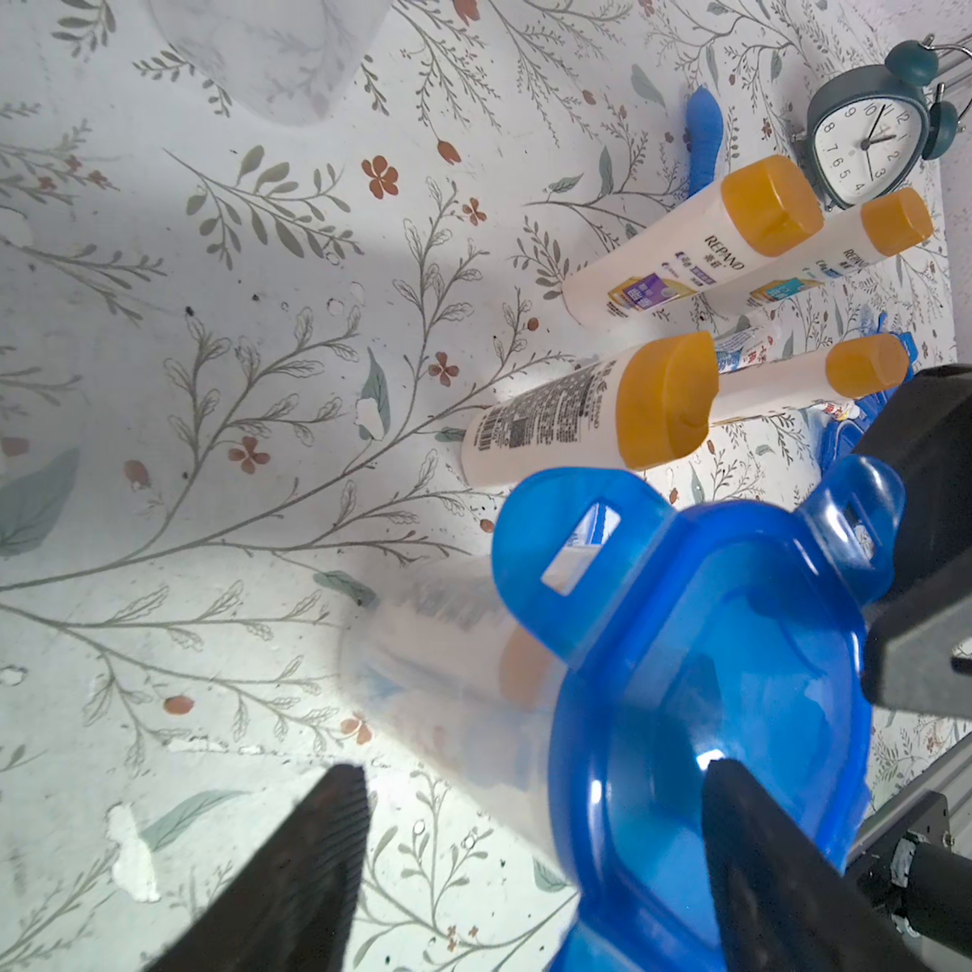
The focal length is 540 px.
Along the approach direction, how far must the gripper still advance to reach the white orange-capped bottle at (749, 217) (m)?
~0.169 m
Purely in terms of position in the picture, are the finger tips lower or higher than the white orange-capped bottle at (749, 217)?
lower
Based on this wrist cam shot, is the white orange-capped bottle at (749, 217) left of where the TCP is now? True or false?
false
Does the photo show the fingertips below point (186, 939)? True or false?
false
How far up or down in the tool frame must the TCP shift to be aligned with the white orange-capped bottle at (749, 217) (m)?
0.079 m up
